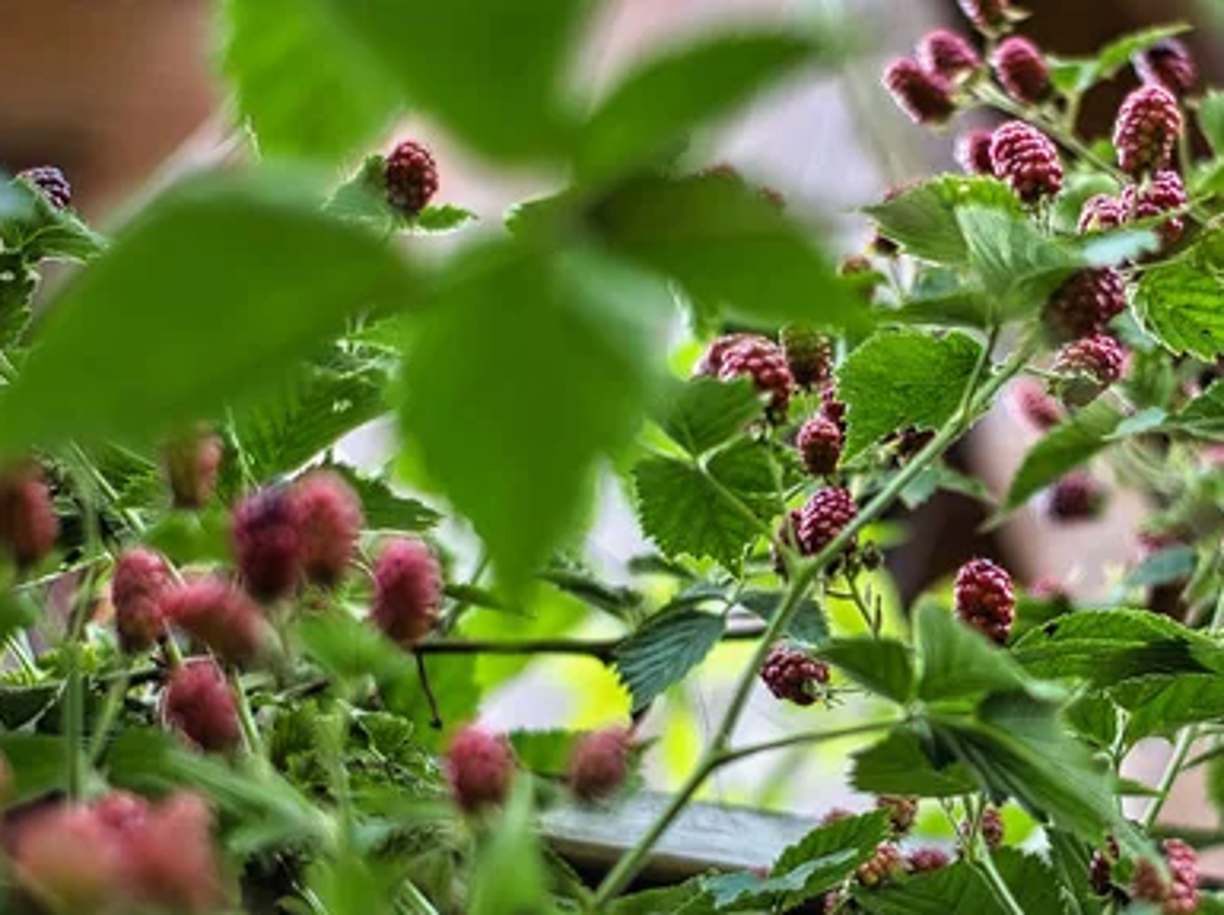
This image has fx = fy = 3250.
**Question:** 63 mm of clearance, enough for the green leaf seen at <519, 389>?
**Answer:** yes

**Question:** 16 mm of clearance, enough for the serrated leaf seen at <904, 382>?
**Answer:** no

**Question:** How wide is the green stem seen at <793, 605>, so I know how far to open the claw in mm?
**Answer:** approximately 5 mm

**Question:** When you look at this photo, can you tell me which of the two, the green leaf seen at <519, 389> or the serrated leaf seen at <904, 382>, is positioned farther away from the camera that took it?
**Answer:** the serrated leaf

